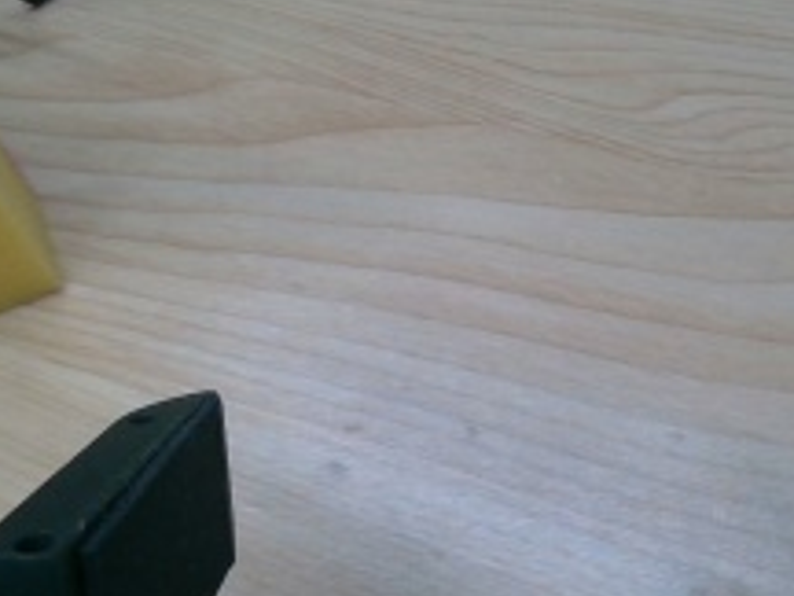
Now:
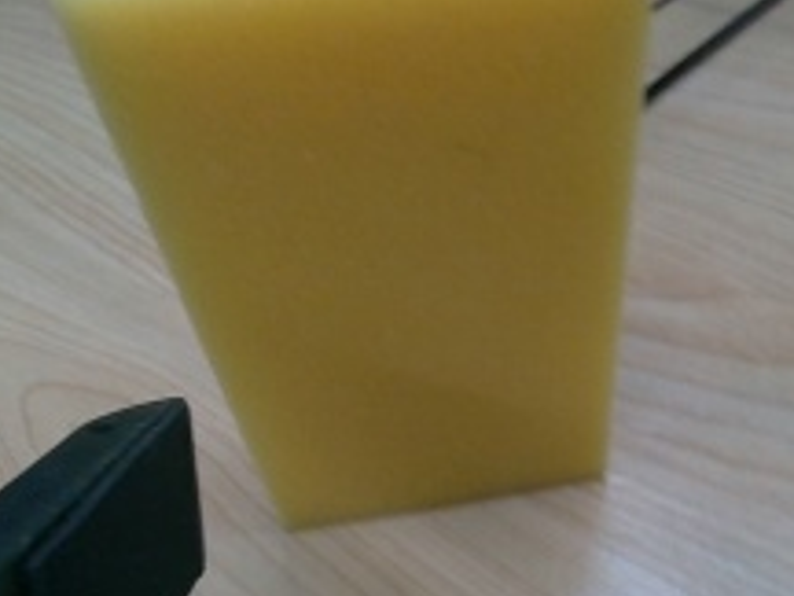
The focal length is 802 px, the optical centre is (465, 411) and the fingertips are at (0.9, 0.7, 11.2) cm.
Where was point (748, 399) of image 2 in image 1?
[230, 182]
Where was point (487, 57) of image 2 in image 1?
out of view
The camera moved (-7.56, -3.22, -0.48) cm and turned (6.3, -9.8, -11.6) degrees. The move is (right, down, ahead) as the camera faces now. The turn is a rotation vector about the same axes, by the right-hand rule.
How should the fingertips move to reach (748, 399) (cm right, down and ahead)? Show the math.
Match in image 1: (230, 182)
Lens distortion: small
With the camera's turn undone = (230, 182) rotated by (-6.3, 9.8, 11.6) degrees = (415, 253)
Parallax in x = 415 - 748 = -333 px
Pixels from centre = 415 - 465 = -50 px
Depth = (focal length * move right - pixels from centre * move ahead) / parallax = (802 * (-7.56) - (-50) * (-0.48)) / (-333) = (-6063.12 - 24) / (-333) = -6087.12 / (-333) = 18.3 cm
Right of the camera = (x - centre x) * depth / focal length = (748 - 465) * 18.3 / 802 = 6.5 cm
Down from the camera = (y - centre y) * depth / focal length = (399 - 411) * 18.3 / 802 = -0.3 cm
Offset = (right, down, depth) - fingertips = (6.5, -0.3, 18.3) - (0.9, 0.7, 11.2) = (5.6, -1.0, 7.1) cm
Would the fingertips close on that exact spot? no
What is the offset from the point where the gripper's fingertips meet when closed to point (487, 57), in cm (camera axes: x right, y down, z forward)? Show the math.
Match in image 1: out of view, so can't triangulate
Depth by eye: about 9.7 cm
Right of the camera = (x - centre x) * depth / focal length = (487 - 465) * 9.7 / 802 = 0.3 cm
Down from the camera = (y - centre y) * depth / focal length = (57 - 411) * 9.7 / 802 = -4.3 cm
Offset = (right, down, depth) - fingertips = (0.3, -4.3, 9.7) - (0.9, 0.7, 11.2) = (-0.6, -5.0, -1.5) cm
Would the fingertips close on that exact spot? no
